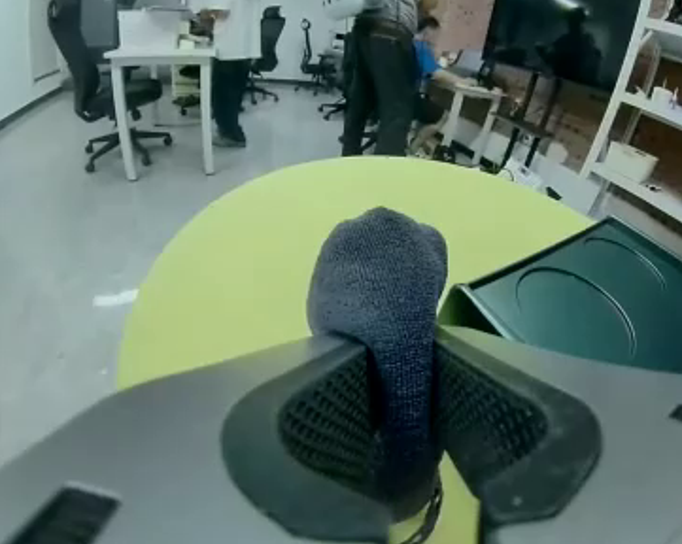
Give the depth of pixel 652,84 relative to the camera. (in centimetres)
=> About 92.5 cm from the camera.
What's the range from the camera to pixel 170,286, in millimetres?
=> 241 mm.
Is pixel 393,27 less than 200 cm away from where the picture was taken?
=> Yes.
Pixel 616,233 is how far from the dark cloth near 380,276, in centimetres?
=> 29.0 cm or so.
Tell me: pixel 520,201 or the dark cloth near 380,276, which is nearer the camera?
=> The dark cloth near 380,276 is nearer the lens.
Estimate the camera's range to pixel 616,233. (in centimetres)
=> That's 20.9 cm.
